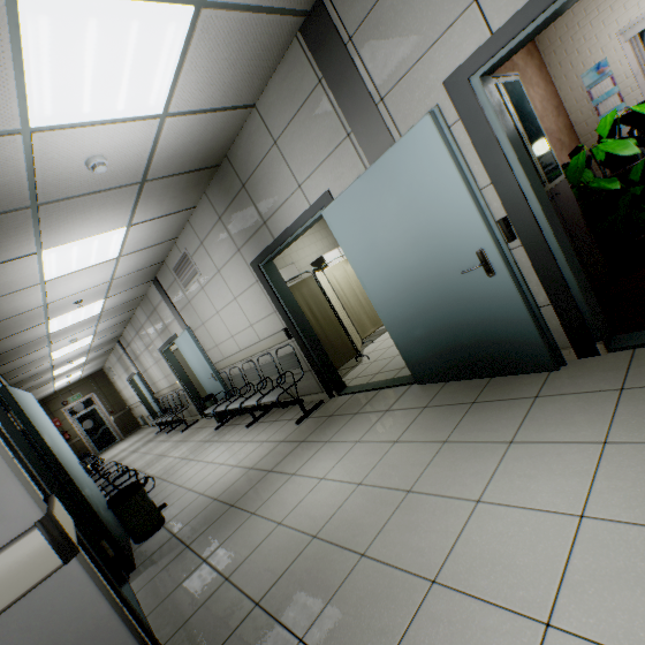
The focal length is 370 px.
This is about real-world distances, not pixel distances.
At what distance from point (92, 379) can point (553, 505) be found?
62.8 feet

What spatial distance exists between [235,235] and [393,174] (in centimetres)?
275

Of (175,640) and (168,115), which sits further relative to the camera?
(168,115)

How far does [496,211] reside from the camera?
2667mm

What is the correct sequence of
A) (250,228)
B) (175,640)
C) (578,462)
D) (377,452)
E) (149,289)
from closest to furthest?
(578,462) → (175,640) → (377,452) → (250,228) → (149,289)

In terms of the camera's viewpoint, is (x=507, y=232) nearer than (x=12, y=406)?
Yes

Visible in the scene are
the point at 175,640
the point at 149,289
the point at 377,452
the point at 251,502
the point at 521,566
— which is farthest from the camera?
the point at 149,289

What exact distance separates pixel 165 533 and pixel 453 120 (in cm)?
463

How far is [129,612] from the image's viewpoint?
192cm

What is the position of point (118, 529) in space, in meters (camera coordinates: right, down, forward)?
(-2.14, 2.18, 3.84)

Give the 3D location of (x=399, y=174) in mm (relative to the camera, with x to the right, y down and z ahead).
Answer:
(590, -1126, 2856)

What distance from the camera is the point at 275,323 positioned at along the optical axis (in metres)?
5.35

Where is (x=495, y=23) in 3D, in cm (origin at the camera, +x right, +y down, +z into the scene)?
(103, -176, 223)

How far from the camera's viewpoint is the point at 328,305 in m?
6.12

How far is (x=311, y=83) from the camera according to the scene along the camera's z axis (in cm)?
324

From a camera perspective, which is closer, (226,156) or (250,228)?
(226,156)

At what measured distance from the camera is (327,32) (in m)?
2.93

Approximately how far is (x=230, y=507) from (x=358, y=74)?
3.97 meters

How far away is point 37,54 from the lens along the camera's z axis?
2.12 metres

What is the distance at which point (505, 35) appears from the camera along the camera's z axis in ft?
7.23

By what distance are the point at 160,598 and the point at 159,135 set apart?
382cm

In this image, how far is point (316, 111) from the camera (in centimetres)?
333

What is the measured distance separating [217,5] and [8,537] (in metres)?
3.05
